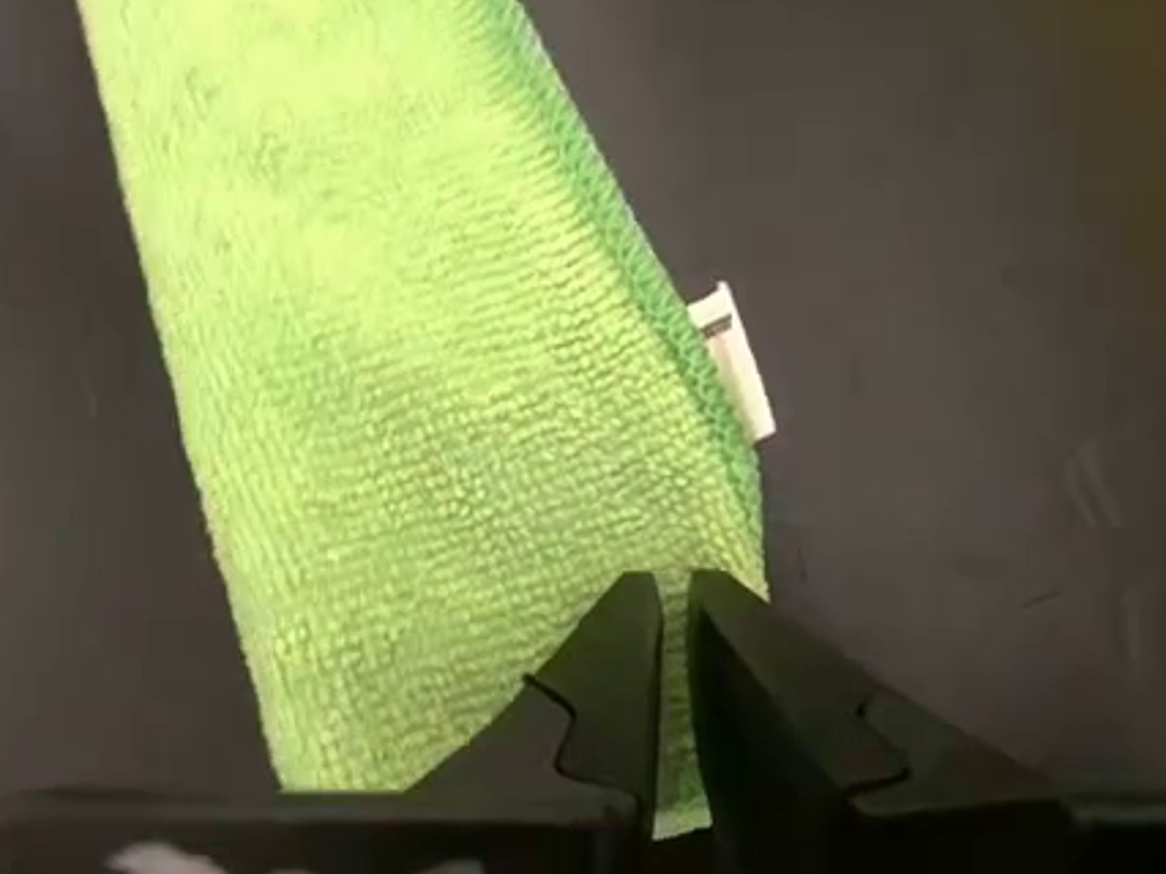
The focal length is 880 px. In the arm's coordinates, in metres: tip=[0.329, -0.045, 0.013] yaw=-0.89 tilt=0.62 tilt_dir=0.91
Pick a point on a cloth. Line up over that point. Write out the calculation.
Cloth: at (522, 640)
Where the gripper would land: (675, 619)
Offset right in the picture ~ -0.019 m
Offset up in the picture ~ -0.004 m
Picture right, in the arm's axes = (cos(yaw), sin(yaw)) = (cos(-0.89), sin(-0.89)) = (0.629, -0.777)
Picture up, in the arm's axes = (-sin(yaw), cos(yaw)) = (0.777, 0.629)
Move = offset right * picture right + offset up * picture up = -0.019 * (0.629, -0.777) + (-0.004) * (0.777, 0.629) = (-0.015, 0.012) m
New position = tip + move = (0.329, -0.045) + (-0.015, 0.012) = (0.314, -0.033) m
Length of the move = sqrt((-0.015)**2 + 0.012**2) = 0.019 m
Lined up to begin with (within 0.02 m)? 0.019 < 0.02, so yes
